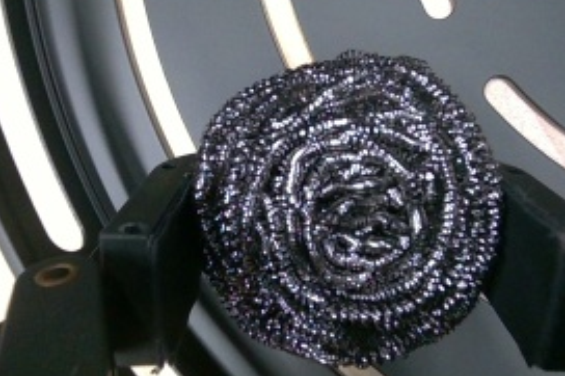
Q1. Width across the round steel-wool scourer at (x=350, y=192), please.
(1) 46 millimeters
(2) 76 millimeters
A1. 1

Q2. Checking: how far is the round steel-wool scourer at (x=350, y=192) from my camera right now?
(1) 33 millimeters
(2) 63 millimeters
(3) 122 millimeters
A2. 2

